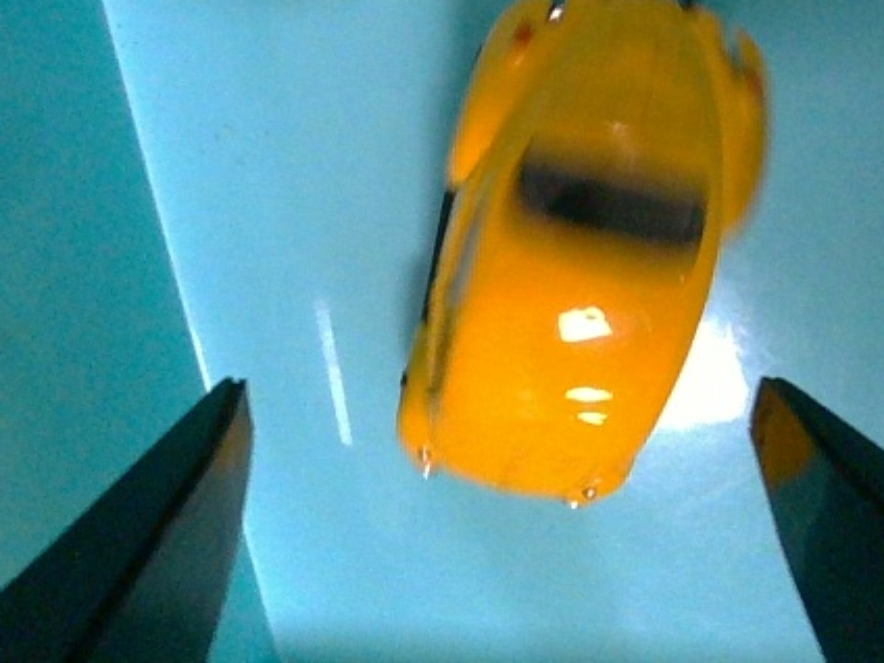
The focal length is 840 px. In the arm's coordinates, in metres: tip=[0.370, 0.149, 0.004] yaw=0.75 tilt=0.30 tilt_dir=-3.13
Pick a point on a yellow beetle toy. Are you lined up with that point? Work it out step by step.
Yellow beetle toy: at (584, 244)
Going straight down, the gripper lands at: (499, 330)
Gap right in the picture: about 0.010 m
Gap up in the picture: about 0.014 m
Picture right, in the arm's axes = (cos(yaw), sin(yaw)) = (cos(0.75), sin(0.75)) = (0.732, 0.682)
Picture up, in the arm's axes = (-sin(yaw), cos(yaw)) = (-0.682, 0.732)
Move = gap right * picture right + gap up * picture up = 0.010 * (0.732, 0.682) + 0.014 * (-0.682, 0.732) = (-0.002, 0.017) m
New position = tip + move = (0.370, 0.149) + (-0.002, 0.017) = (0.368, 0.166) m
Length of the move = sqrt((-0.002)^2 + 0.017^2) = 0.017 m
Lined up (within 0.02 m)? 0.017 < 0.02, so yes
